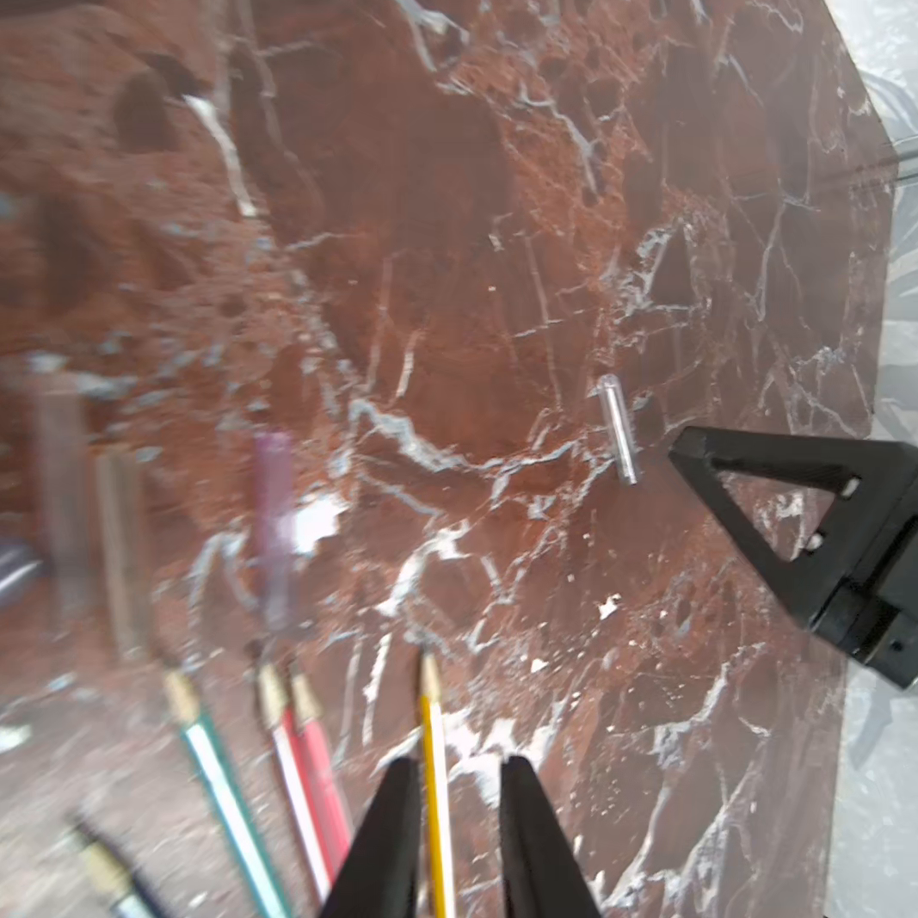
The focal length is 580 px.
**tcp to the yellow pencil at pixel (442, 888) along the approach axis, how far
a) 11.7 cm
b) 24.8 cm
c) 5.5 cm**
c

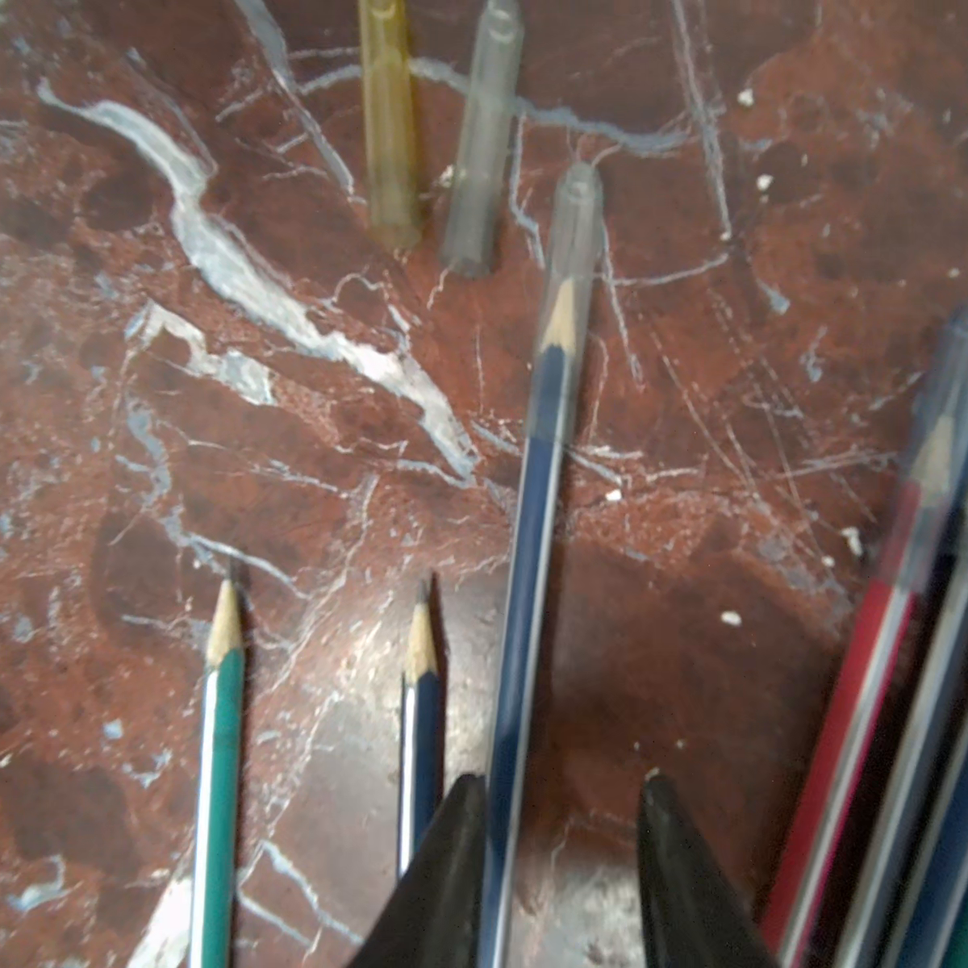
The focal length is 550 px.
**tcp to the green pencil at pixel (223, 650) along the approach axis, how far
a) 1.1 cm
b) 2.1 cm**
b

